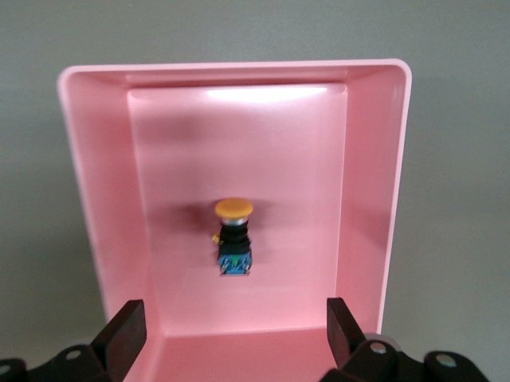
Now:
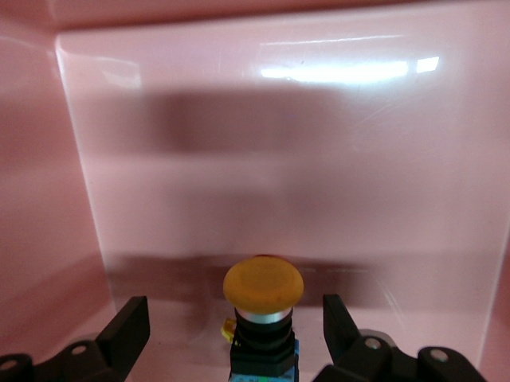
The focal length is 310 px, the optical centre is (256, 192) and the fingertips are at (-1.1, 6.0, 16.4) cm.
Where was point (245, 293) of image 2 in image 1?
[225, 213]
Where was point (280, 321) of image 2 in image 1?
[242, 224]
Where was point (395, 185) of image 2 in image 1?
[291, 161]
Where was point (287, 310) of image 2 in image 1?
[245, 218]
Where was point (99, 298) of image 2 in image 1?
[142, 229]
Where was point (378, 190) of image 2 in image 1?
[284, 164]
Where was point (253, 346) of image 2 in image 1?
[230, 240]
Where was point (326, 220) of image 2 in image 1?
[260, 180]
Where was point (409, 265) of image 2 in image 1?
[301, 202]
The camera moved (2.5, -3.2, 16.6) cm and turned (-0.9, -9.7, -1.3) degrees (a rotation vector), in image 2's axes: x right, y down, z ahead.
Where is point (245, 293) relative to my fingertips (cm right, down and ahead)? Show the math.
Match in image 1: (225, 213)
Lens distortion: small
Without the rotation = (225, 213) rotated by (0.9, 9.7, 1.3) degrees = (277, 208)
Disparity in y = 208 − 293 = -85 px
Pixels from centre = 208 − 192 = 16 px
Depth = (focal length × move down − pixels from centre × move ahead) ÷ disparity = (310 × (-3.2) − 16 × 16.6) ÷ (-85) = (-992 − 265.6) ÷ (-85) = -1257.6 ÷ (-85) = 14.8 cm
Right of the camera = (x − centre x) × depth ÷ focal length = (245 − 256) × 14.8 ÷ 310 = -0.5 cm
Down from the camera = (y − centre y) × depth ÷ focal length = (293 − 192) × 14.8 ÷ 310 = 4.8 cm
Offset = (right, down, depth) − fingertips = (-0.5, 4.8, 14.8) − (-1.1, 6.0, 16.4) = (0.6, -1.2, -1.6) cm
Between the fingers? maybe
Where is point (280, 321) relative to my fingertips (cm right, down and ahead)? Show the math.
Match in image 1: (242, 224)
Lens distortion: small
Without the rotation = (242, 224) rotated by (0.9, 9.7, 1.3) degrees = (294, 220)
Disparity in y = 220 − 321 = -101 px
Pixels from centre = 220 − 192 = 28 px
Depth = (focal length × move down − pixels from centre × move ahead) ÷ disparity = (310 × (-3.2) − 28 × 16.6) ÷ (-101) = (-992 − 464.8) ÷ (-101) = -1456.8 ÷ (-101) = 14.4 cm
Right of the camera = (x − centre x) × depth ÷ focal length = (280 − 256) × 14.4 ÷ 310 = 1.1 cm
Down from the camera = (y − centre y) × depth ÷ focal length = (321 − 192) × 14.4 ÷ 310 = 6.0 cm
Offset = (right, down, depth) − fingertips = (1.1, 6.0, 14.4) − (-1.1, 6.0, 16.4) = (2.2, 0.0, -2.0) cm
Between the fingers? maybe
